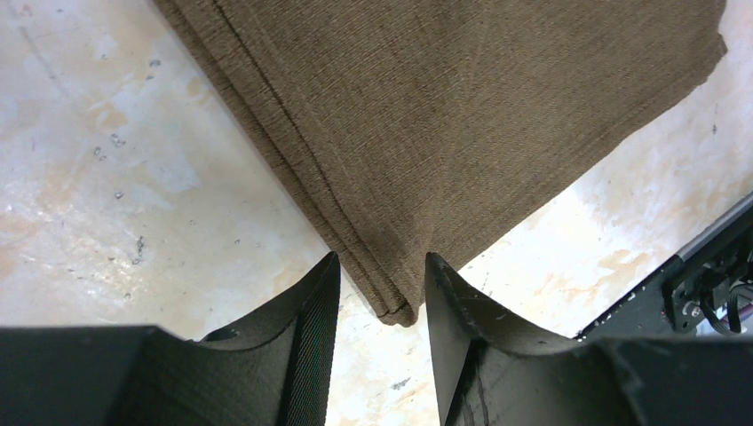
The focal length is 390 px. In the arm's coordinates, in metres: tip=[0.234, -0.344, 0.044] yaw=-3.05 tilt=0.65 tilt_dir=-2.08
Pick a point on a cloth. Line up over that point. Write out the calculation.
Cloth: at (427, 110)
Where the gripper would land: (364, 242)
Offset right in the picture ≈ 0.027 m
Offset up in the picture ≈ 0.056 m
Picture right, in the arm's axes = (cos(yaw), sin(yaw)) = (cos(-3.05), sin(-3.05)) = (-0.996, -0.091)
Picture up, in the arm's axes = (-sin(yaw), cos(yaw)) = (0.091, -0.996)
Move = offset right × picture right + offset up × picture up = 0.027 × (-0.996, -0.091) + 0.056 × (0.091, -0.996) = (-0.022, -0.058) m
New position = tip + move = (0.234, -0.344) + (-0.022, -0.058) = (0.212, -0.402) m
Length of the move = √((-0.022)² + (-0.058)²) = 0.062 m
Lined up already (within 0.02 m)? 0.062 ≥ 0.02, so no
